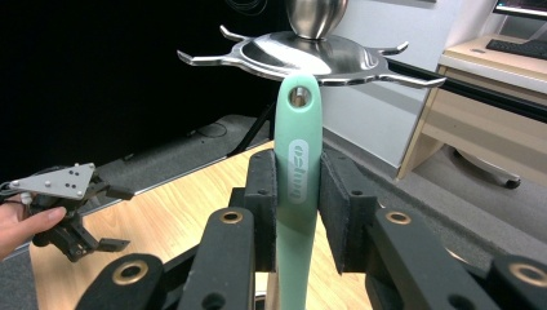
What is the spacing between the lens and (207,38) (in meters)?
1.575

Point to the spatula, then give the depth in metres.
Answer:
[297, 194], 0.105 metres

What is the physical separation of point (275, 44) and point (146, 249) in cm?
47.1

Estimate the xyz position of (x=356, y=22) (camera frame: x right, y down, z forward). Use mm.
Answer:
(452, -713, 1509)

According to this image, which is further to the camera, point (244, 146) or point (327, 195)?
point (244, 146)

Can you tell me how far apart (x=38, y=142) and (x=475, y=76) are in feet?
6.421

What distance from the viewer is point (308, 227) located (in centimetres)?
11.5

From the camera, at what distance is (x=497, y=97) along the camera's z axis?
0.895 m

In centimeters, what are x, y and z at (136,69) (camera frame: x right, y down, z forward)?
(-68.6, -42.9, 139.9)

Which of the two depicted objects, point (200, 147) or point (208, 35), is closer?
point (208, 35)

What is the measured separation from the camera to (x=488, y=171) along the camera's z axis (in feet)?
5.463

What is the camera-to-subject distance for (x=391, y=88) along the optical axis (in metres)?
1.481

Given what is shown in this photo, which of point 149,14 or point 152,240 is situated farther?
point 149,14

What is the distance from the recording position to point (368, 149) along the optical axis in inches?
68.54

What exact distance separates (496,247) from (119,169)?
1.974 m

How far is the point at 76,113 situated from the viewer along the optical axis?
1317mm

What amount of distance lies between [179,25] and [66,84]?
0.599 meters

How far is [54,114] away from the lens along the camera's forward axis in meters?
1.257
